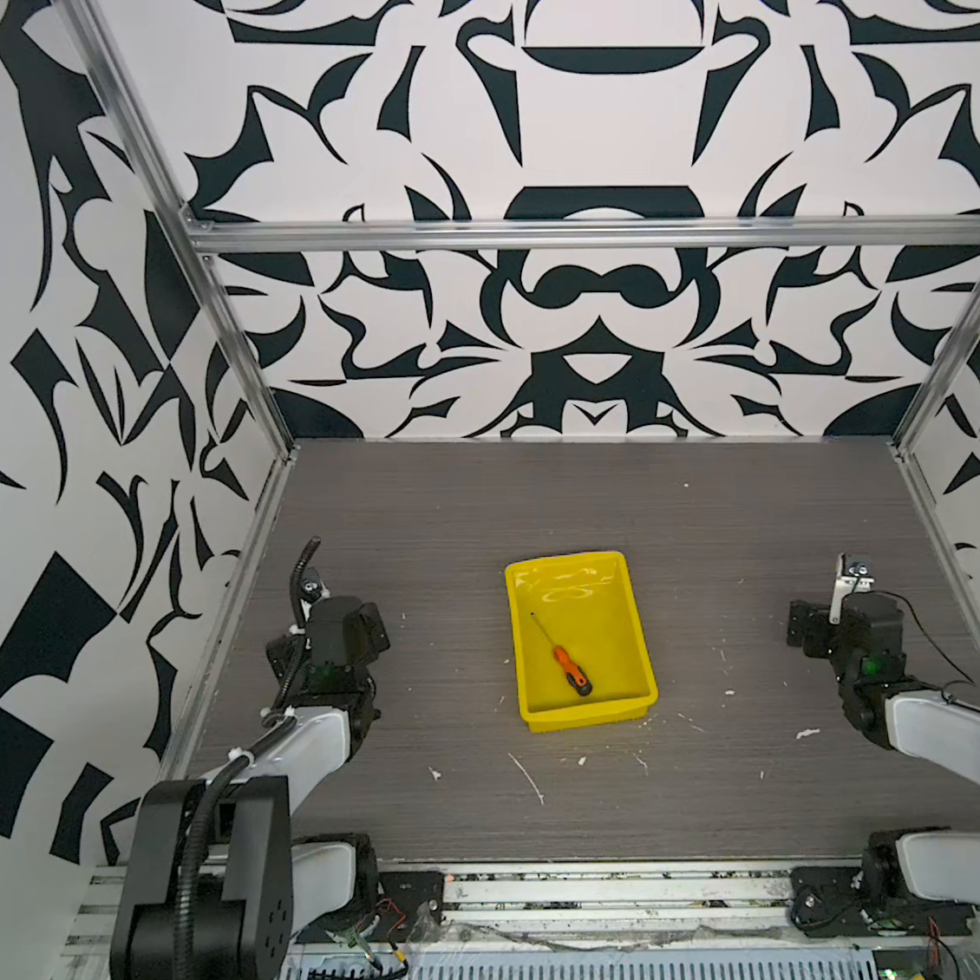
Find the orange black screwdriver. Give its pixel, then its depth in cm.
(575, 678), 91.0 cm
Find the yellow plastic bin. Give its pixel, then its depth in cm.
(584, 656), 94.6 cm
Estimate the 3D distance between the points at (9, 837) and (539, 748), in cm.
56.4
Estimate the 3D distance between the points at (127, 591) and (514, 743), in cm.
54.4
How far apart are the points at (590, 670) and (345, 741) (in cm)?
38.7
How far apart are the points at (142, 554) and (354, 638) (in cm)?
38.8
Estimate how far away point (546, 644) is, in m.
0.966
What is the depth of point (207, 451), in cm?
105.0
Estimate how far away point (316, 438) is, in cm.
127.5
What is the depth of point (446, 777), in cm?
85.4
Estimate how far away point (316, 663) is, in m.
0.701
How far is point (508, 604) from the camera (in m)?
0.932
